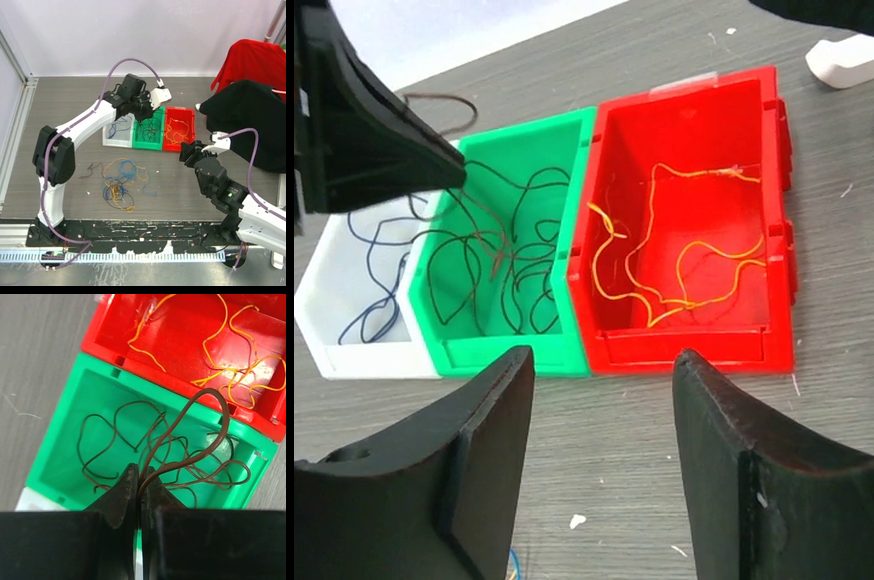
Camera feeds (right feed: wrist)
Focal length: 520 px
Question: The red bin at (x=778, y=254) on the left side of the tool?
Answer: no

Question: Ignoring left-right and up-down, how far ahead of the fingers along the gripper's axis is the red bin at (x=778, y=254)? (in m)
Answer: 0.10 m

